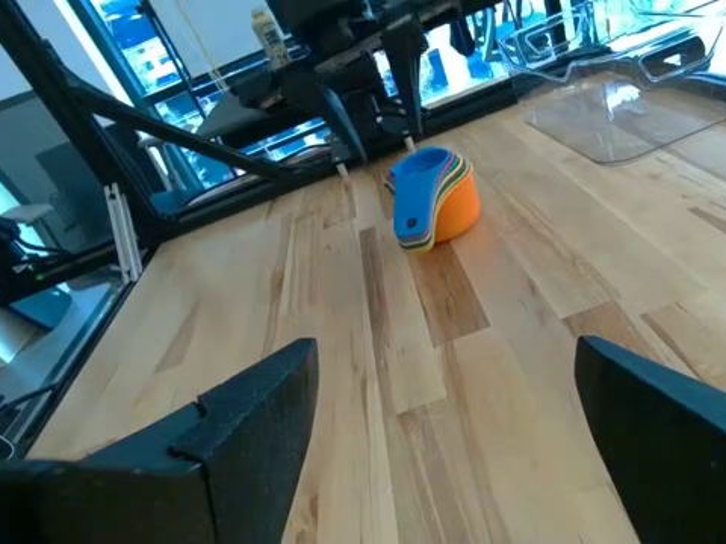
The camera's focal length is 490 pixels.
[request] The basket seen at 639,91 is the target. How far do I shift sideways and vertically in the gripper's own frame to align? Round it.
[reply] Right: 21 cm, then up: 6 cm.
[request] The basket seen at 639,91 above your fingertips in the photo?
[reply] Yes.
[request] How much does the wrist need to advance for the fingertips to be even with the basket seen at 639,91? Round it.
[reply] 39 cm.
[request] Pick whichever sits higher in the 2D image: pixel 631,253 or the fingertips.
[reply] Pixel 631,253.
